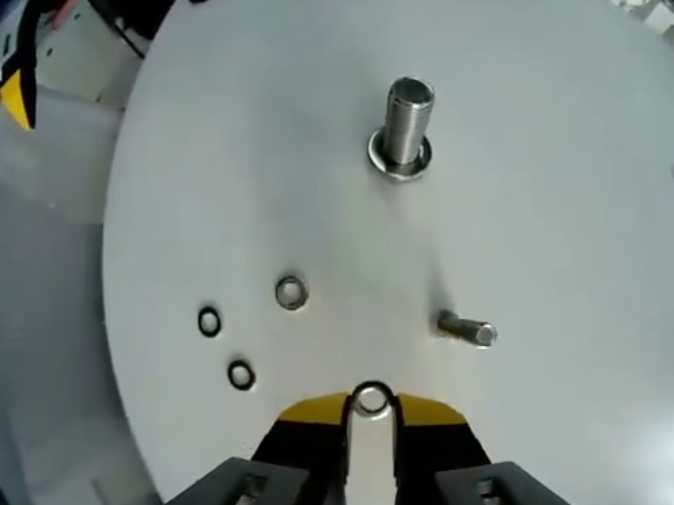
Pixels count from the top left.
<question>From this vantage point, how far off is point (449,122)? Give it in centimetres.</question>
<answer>16.7</answer>
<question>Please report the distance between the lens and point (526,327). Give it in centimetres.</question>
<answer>13.8</answer>
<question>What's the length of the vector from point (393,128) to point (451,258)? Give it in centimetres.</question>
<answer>7.7</answer>
